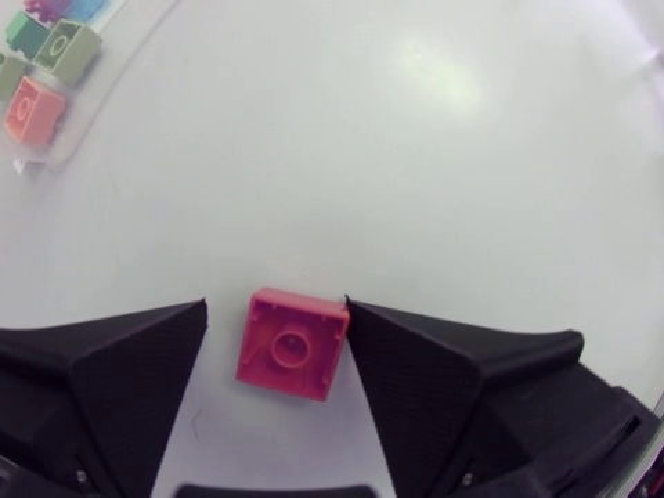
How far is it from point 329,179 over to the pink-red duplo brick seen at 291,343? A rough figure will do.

Roughly 6 cm

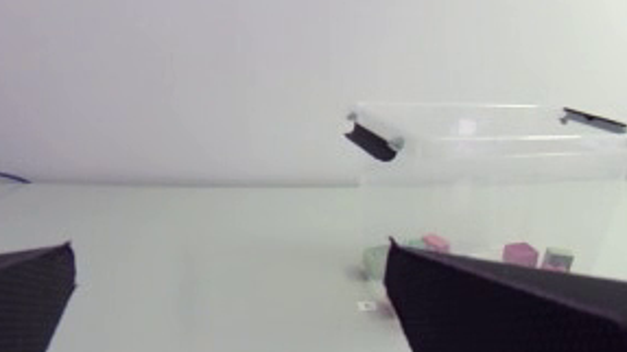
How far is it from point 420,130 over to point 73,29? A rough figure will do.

Roughly 55 cm

